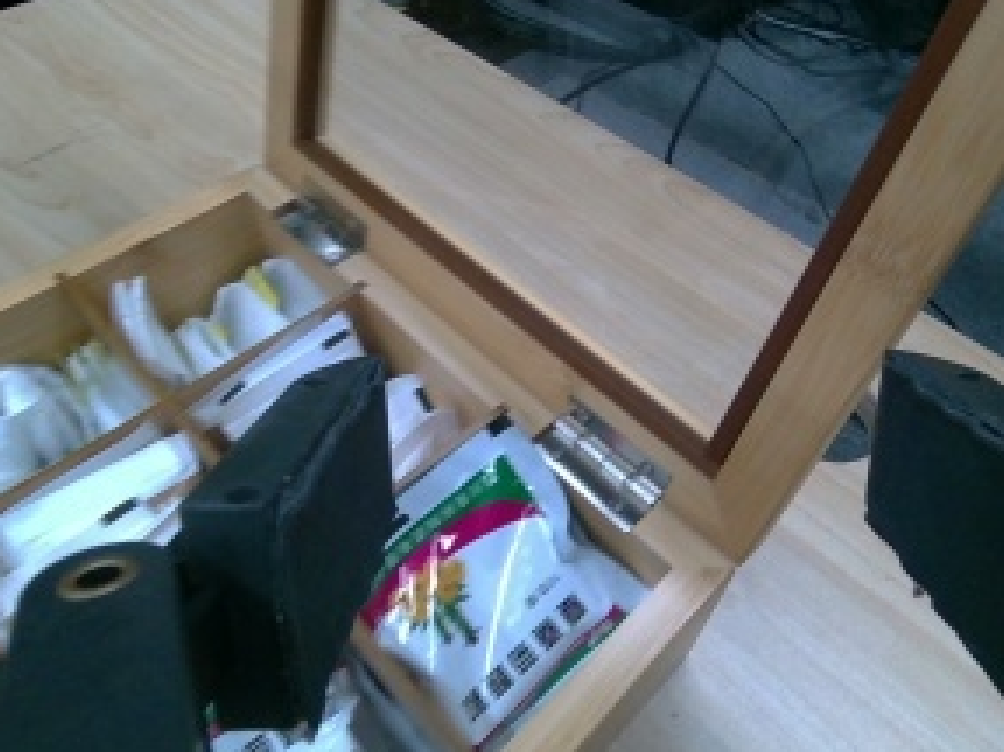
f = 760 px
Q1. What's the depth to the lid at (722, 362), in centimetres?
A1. 21.1 cm or so.

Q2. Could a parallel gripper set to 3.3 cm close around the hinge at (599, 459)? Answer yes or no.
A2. yes

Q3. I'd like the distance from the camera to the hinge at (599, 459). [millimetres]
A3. 217 mm.

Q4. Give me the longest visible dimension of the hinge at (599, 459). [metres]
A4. It's 0.036 m long.

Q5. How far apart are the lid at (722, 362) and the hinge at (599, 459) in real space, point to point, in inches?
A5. ~1.7 in

